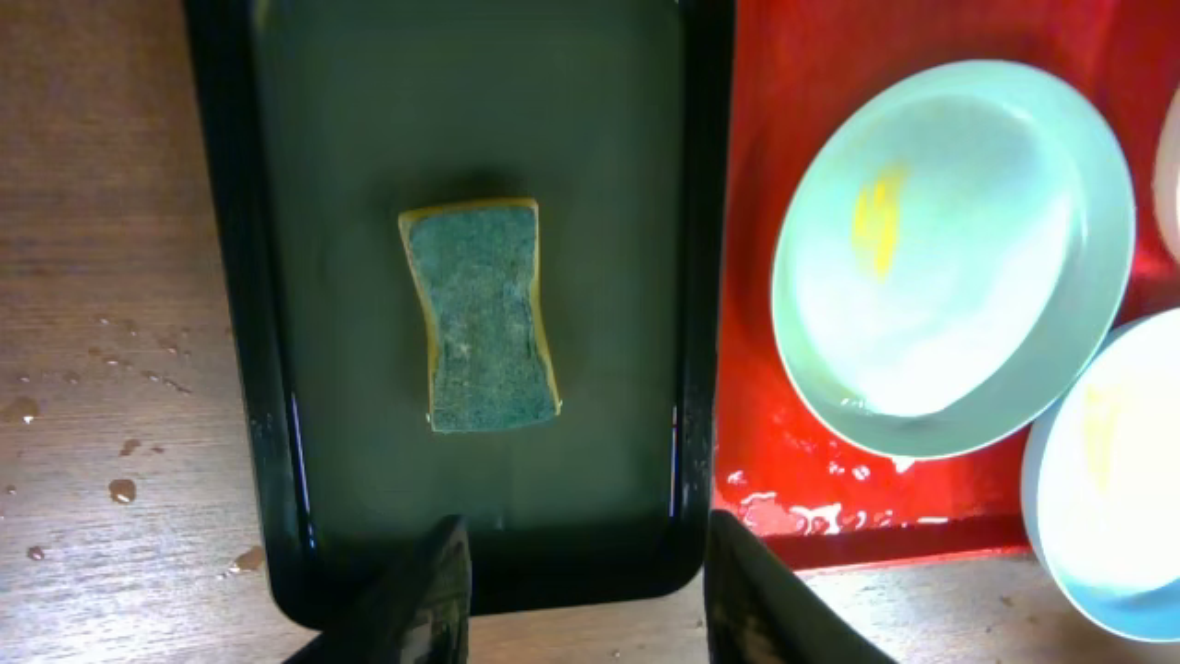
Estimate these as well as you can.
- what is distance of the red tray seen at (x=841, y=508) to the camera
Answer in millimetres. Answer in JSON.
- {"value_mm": 323}
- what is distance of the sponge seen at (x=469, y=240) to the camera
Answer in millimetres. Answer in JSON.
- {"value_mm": 235}
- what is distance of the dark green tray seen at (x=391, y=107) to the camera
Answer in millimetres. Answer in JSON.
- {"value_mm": 243}
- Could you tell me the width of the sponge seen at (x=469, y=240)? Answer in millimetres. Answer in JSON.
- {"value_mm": 46}
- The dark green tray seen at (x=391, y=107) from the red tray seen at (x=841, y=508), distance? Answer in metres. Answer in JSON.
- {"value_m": 0.30}
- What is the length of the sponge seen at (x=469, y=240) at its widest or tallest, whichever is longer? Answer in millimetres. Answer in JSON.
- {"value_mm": 94}
